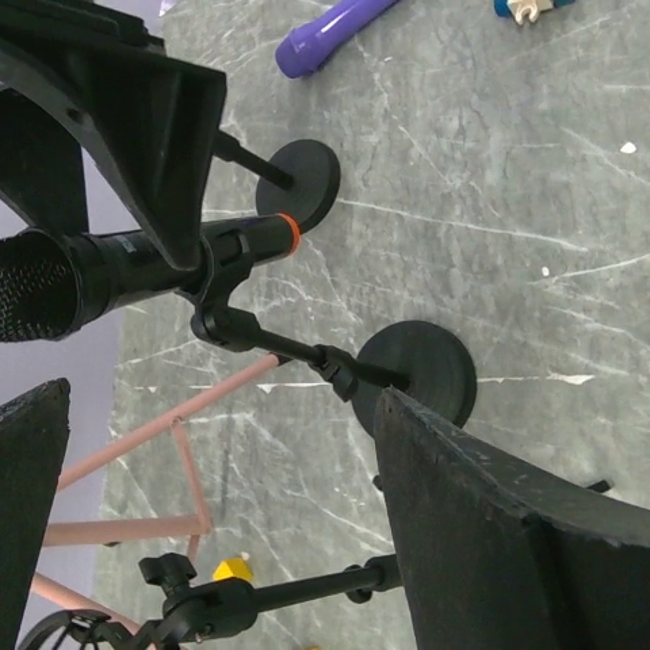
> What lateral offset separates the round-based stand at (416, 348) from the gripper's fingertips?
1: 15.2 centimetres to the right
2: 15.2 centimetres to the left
1
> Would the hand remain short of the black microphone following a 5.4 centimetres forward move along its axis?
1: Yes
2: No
1
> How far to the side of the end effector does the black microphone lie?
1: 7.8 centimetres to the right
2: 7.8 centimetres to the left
2
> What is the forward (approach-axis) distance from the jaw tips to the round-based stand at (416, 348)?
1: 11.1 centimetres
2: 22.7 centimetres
2
